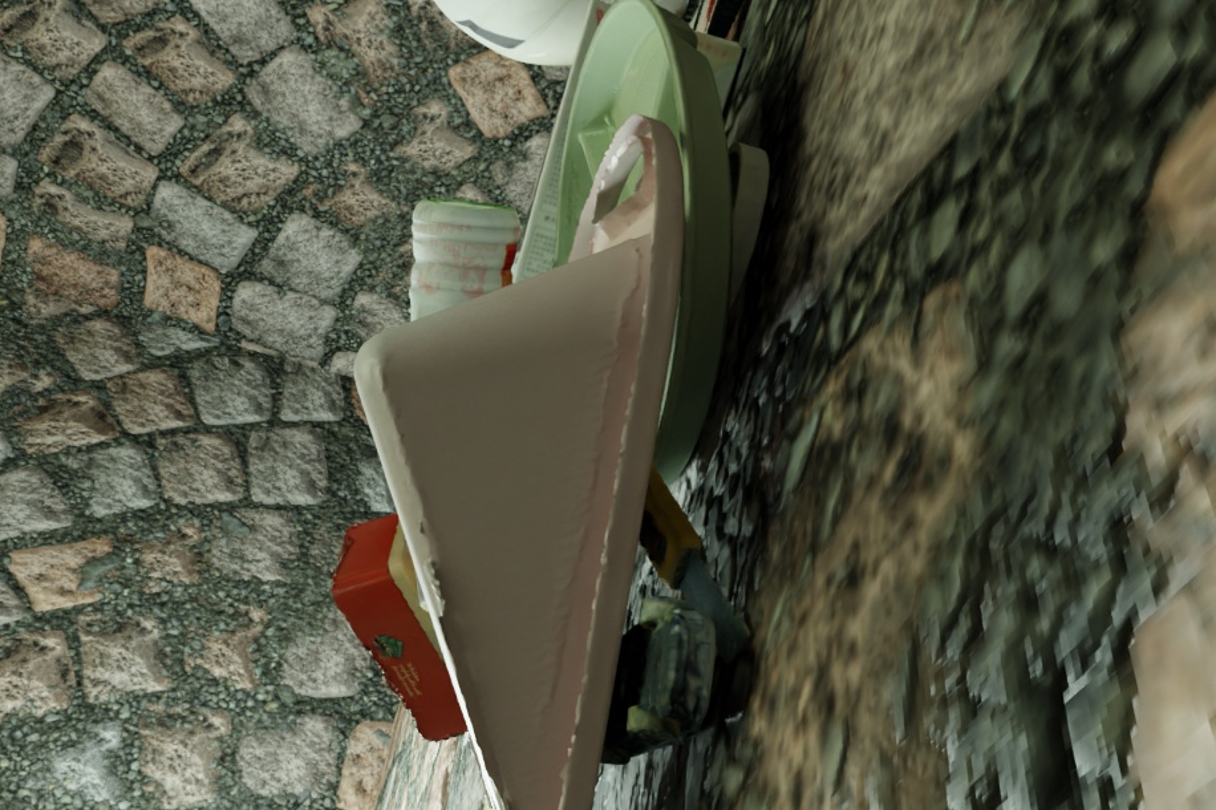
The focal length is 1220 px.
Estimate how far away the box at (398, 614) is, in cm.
90.8
